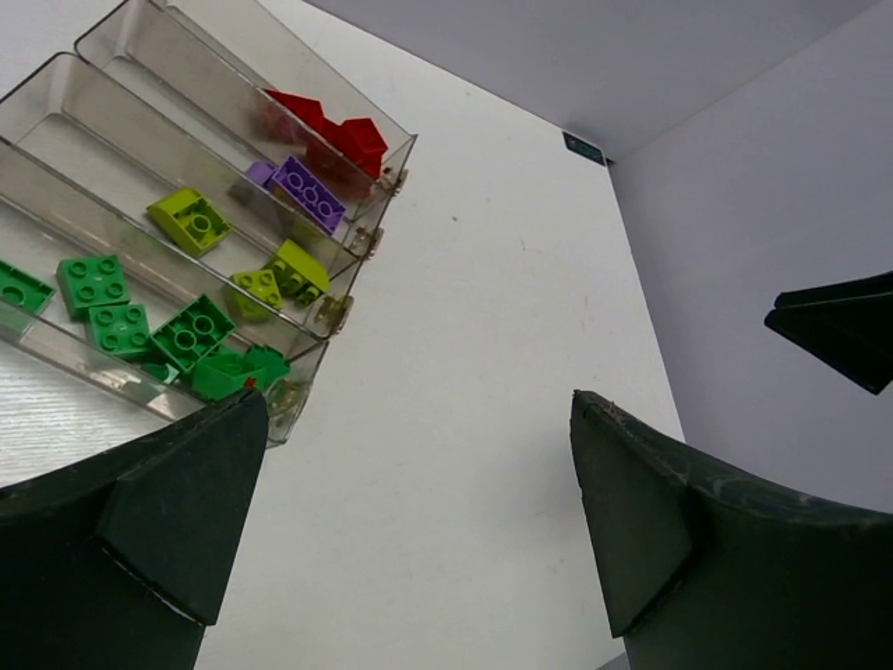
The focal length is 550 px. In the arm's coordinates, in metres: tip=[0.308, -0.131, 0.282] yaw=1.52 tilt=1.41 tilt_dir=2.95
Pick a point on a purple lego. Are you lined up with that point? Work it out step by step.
Purple lego: at (293, 182)
Going straight down, the gripper lands at: (144, 518)
Offset right in the image ≈ 0.039 m
Offset up in the image ≈ 0.257 m
Image right, in the arm's axes = (cos(yaw), sin(yaw)) = (cos(1.52), sin(1.52)) = (0.051, 0.999)
Image up, in the arm's axes = (-sin(yaw), cos(yaw)) = (-0.999, 0.051)
Move = offset right * image right + offset up * image up = 0.039 * (0.051, 0.999) + 0.257 * (-0.999, 0.051) = (-0.255, 0.052) m
Goal = tip + move = (0.308, -0.131) + (-0.255, 0.052) = (0.053, -0.079) m
Distance to move = sqrt((-0.255)^2 + 0.052^2) = 0.260 m
Lined up (within 0.02 m)? 0.260 >= 0.02, so no
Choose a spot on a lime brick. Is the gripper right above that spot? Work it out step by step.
Lime brick: at (184, 215)
Going straight down, the gripper lands at: (144, 518)
Offset right in the image ≈ -0.026 m (measured in the arm's xy plane; from this camera angle, the point appears right of the landing spot)
Offset up in the image ≈ 0.206 m
Image right, in the arm's axes = (cos(yaw), sin(yaw)) = (cos(1.52), sin(1.52)) = (0.051, 0.999)
Image up, in the arm's axes = (-sin(yaw), cos(yaw)) = (-0.999, 0.051)
Move = offset right * image right + offset up * image up = -0.026 * (0.051, 0.999) + 0.206 * (-0.999, 0.051) = (-0.207, -0.015) m
Goal = tip + move = (0.308, -0.131) + (-0.207, -0.015) = (0.101, -0.146) m
Distance to move = sqrt((-0.207)^2 + (-0.015)^2) = 0.208 m
Lined up (within 0.02 m)? 0.208 >= 0.02, so no
